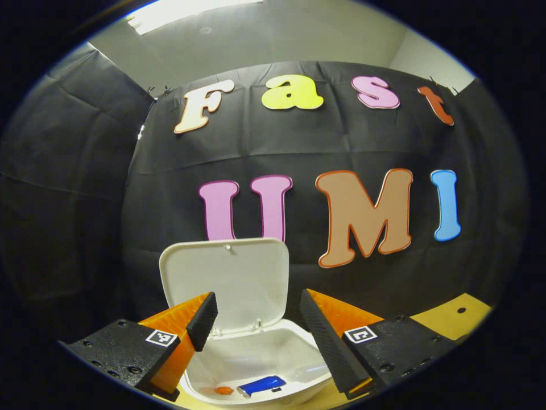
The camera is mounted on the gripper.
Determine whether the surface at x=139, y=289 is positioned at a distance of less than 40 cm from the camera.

no

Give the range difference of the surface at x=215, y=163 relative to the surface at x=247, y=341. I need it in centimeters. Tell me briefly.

32.9 cm behind.

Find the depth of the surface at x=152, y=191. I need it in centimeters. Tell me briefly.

59.5 cm, roughly.

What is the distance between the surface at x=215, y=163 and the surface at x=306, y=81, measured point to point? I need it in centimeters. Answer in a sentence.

That's roughly 52.2 cm.

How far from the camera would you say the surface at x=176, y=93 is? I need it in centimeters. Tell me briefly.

About 68.2 cm from the camera.

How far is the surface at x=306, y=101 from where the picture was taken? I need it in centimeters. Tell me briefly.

Roughly 53.5 cm.

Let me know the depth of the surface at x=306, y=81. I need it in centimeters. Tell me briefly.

Depth: 54.3 cm.

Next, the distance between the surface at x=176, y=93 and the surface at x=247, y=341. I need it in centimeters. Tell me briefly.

roughly 116.3 cm

